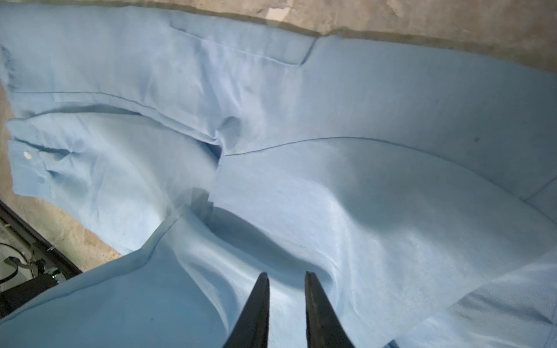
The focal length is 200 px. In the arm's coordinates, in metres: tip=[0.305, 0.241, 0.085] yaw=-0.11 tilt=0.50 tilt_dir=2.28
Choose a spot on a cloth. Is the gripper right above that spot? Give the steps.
Cloth: at (381, 179)
Going straight down, the gripper lands at: (311, 233)
Offset right in the image ≈ 0.045 m
Offset up in the image ≈ 0.041 m
Image right, in the arm's axes = (cos(yaw), sin(yaw)) = (cos(-0.11), sin(-0.11)) = (0.994, -0.110)
Image up, in the arm's axes = (-sin(yaw), cos(yaw)) = (0.110, 0.994)
Move = offset right * image right + offset up * image up = 0.045 * (0.994, -0.110) + 0.041 * (0.110, 0.994) = (0.049, 0.036) m
New position = tip + move = (0.305, 0.241) + (0.049, 0.036) = (0.354, 0.277) m
Length of the move = sqrt(0.049^2 + 0.036^2) = 0.061 m
Lined up (within 0.02 m)? 0.061 >= 0.02, so no
